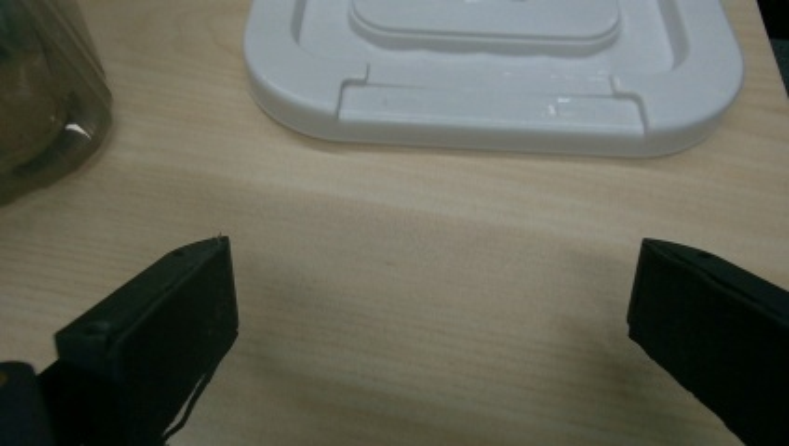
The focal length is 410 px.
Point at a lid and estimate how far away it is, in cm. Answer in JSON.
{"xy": [494, 84], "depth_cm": 13.6}
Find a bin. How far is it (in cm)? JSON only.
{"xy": [41, 103], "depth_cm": 12.9}
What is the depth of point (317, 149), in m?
0.131
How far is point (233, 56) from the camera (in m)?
0.151
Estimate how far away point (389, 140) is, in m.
0.129
